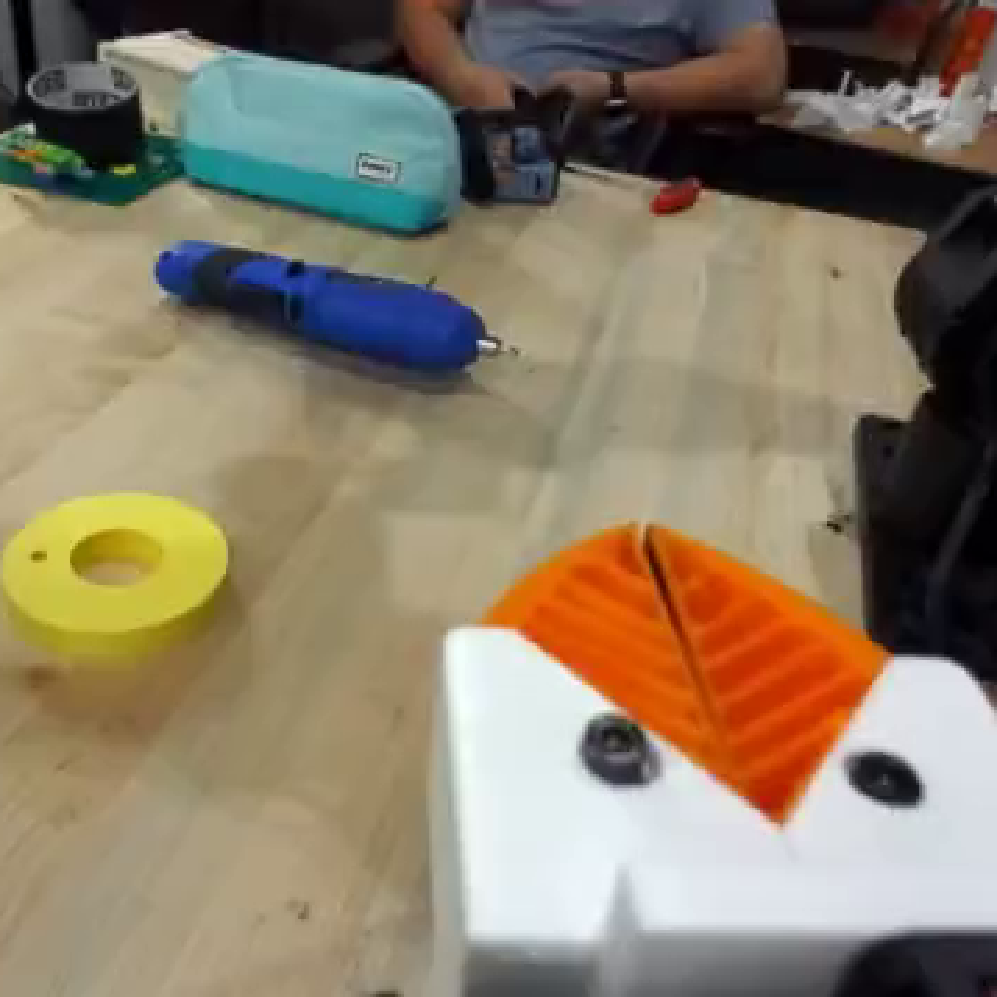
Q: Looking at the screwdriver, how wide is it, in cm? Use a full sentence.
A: Measured across, the screwdriver comes to 4.5 cm.
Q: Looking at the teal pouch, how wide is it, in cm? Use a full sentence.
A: Measured across, the teal pouch comes to 10.5 cm.
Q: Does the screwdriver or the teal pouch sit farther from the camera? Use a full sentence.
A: Between the teal pouch and the screwdriver, the one that lies farther from the camera is the teal pouch.
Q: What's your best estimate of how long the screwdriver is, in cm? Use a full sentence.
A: Measured end to end, the screwdriver is approximately 21.4 cm.
